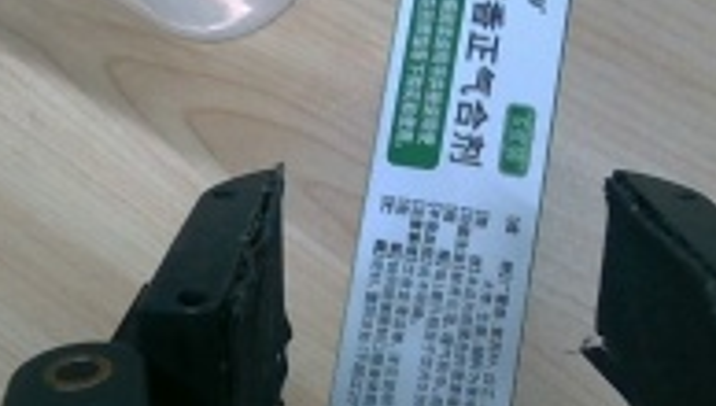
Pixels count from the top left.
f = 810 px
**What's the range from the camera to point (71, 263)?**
222 millimeters

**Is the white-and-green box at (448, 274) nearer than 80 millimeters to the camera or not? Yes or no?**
no

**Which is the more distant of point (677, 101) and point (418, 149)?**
point (677, 101)

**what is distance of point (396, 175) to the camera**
124 millimeters

